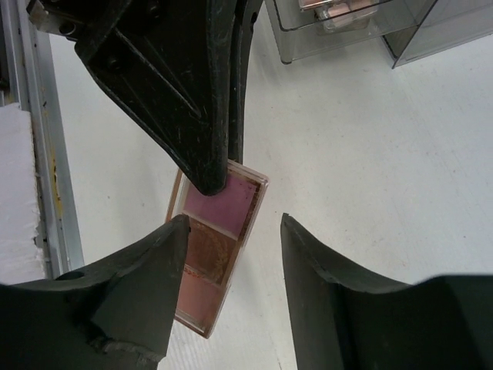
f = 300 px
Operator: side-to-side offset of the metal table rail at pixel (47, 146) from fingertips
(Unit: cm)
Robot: Left 21.9 centimeters
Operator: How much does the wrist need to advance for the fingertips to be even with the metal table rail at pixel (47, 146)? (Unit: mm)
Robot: 166 millimeters
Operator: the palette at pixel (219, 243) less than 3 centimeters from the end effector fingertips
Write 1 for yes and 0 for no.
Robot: 1
